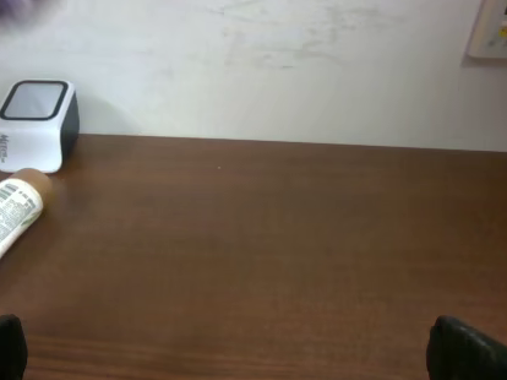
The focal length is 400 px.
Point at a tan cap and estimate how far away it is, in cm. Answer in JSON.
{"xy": [32, 175], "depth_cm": 40.4}
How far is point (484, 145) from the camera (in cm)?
62.3
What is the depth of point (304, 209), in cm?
45.9
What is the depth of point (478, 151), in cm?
62.3
